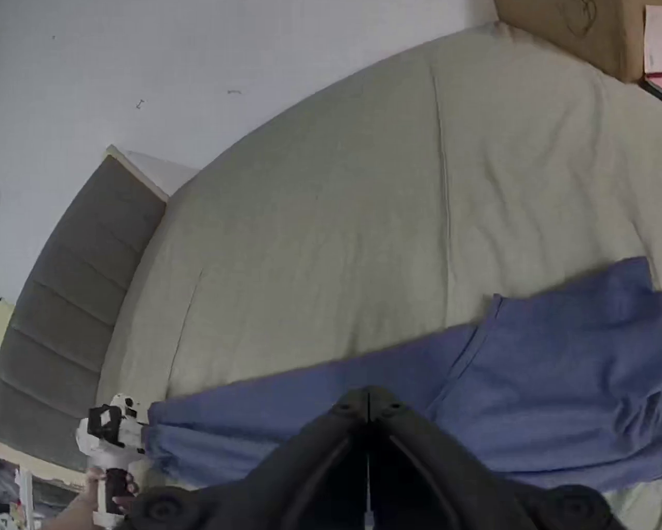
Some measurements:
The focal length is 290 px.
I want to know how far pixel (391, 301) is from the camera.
Close to 31.0 cm.
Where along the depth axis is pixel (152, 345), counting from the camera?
57.1 cm or so.
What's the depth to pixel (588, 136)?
It's 27.2 cm away.
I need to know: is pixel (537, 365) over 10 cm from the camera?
Yes
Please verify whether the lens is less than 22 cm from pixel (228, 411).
No
